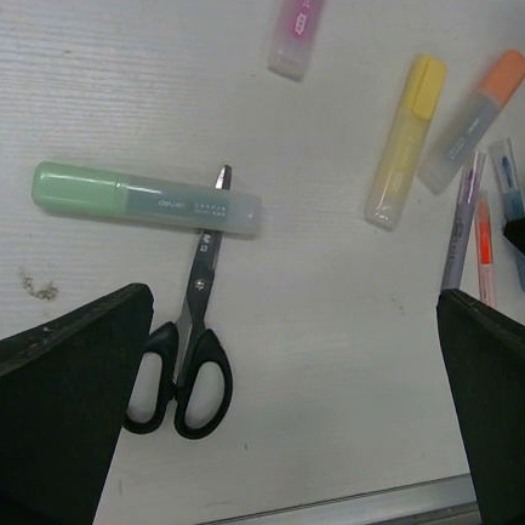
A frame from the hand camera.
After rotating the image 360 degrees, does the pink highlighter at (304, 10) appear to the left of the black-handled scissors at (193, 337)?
No.
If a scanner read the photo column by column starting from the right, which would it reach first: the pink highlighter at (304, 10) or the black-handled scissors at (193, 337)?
The pink highlighter.
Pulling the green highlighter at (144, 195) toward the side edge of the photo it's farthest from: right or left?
Right.
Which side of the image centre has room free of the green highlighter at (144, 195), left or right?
Right.
